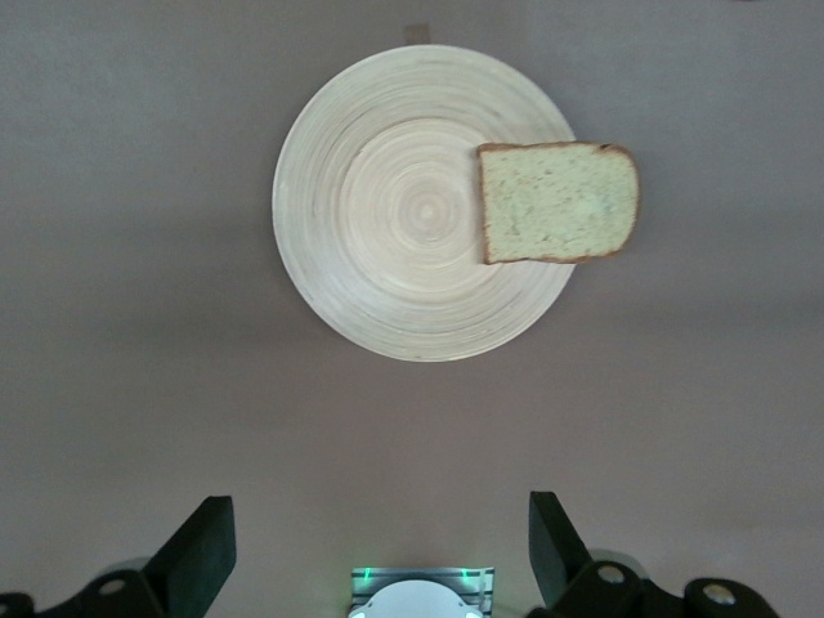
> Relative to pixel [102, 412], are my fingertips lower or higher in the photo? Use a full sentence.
The fingertips are lower in the photo.
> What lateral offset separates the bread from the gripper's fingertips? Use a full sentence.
In the left-right direction, the bread is displaced from the claw by 144 millimetres to the right.
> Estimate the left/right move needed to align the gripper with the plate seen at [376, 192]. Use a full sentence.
I need to move sideways to line up with the plate, and the move is 30 millimetres to the left.
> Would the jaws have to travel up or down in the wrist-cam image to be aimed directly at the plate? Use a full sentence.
From the wrist cam's viewpoint, getting the tool on the plate means going up.
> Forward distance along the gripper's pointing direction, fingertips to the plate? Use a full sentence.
Only counting the approach direction, the plate is forward of the fingertip plane by 352 millimetres.
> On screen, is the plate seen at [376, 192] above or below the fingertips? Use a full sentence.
In the shot, the plate seen at [376, 192] is above the fingertips.
